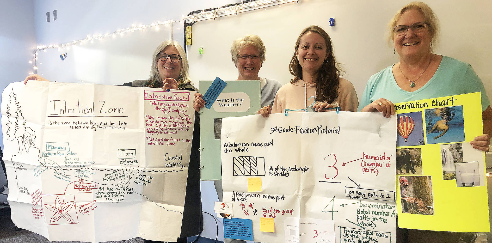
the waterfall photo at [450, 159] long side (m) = 0.1
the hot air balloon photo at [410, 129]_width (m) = 0.1
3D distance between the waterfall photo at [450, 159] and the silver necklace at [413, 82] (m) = 0.3
